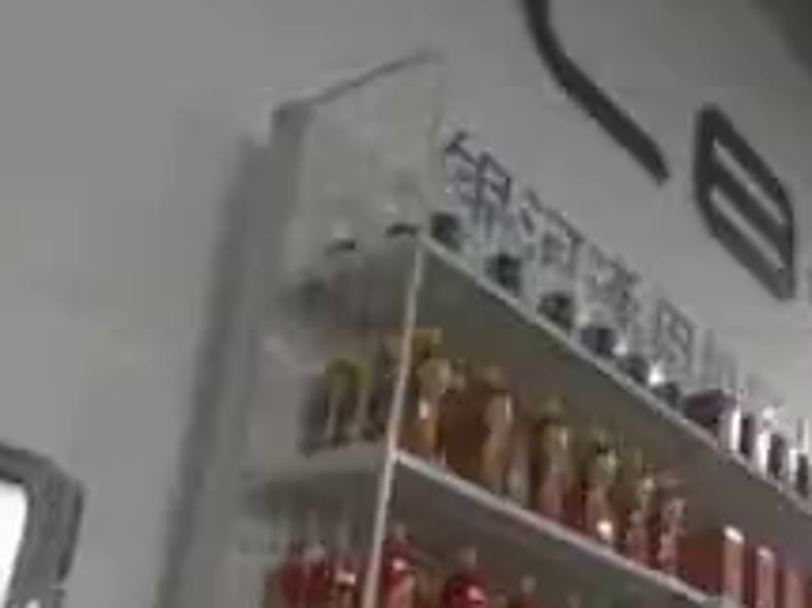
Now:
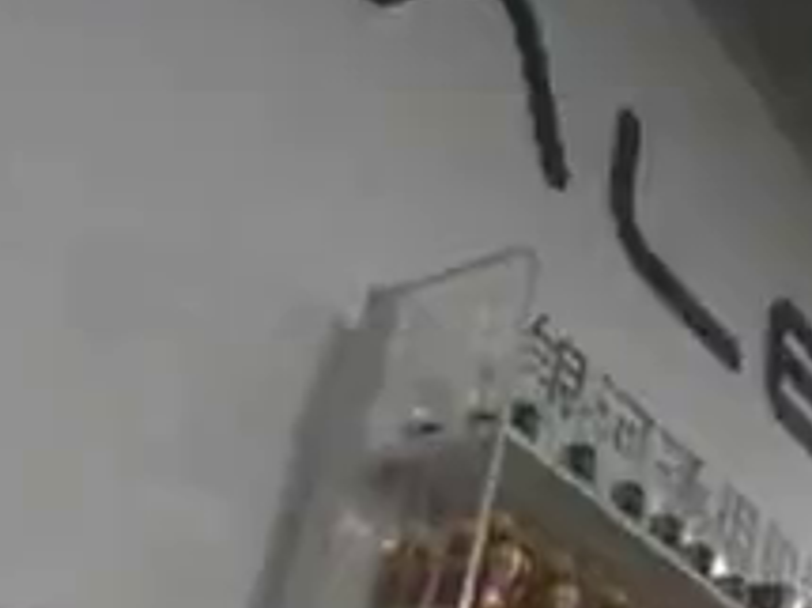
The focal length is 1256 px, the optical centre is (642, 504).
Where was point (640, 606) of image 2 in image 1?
[576, 417]
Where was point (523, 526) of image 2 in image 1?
[450, 341]
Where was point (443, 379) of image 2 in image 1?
[359, 195]
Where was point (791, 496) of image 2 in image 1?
[726, 307]
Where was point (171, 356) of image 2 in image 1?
[71, 182]
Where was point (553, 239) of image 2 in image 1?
[463, 46]
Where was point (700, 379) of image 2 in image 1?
[628, 192]
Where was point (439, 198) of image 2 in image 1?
[342, 6]
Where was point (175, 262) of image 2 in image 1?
[65, 81]
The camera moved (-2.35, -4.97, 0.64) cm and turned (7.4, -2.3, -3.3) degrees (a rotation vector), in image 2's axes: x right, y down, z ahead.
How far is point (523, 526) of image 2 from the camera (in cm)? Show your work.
Same point in image 1: (450, 341)
Lens distortion: small
Without the rotation = (450, 341) rotated by (-7.4, 2.3, 3.3) degrees = (508, 495)
Parallax in y = 495 - 526 = -31 px
Pixels from centre = 495 - 504 = -9 px
Depth = (focal length * move down - pixels from centre * move ahead) / parallax = (1256 * (-4.97) - (-9) * 0.64) / (-31) = (-6242.32 - (-5.76)) / (-31) = -6236.56 / (-31) = 201.2 cm
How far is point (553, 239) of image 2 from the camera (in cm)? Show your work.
Same point in image 1: (463, 46)
Lens distortion: small
Without the rotation = (463, 46) rotated by (-7.4, 2.3, 3.3) degrees = (541, 216)
Parallax in y = 216 - 239 = -23 px
Pixels from centre = 216 - 504 = -288 px
Depth = (focal length * move down - pixels from centre * move ahead) / parallax = (1256 * (-4.97) - (-288) * 0.64) / (-23) = (-6242.32 - (-184.32)) / (-23) = -6058 / (-23) = 263.4 cm
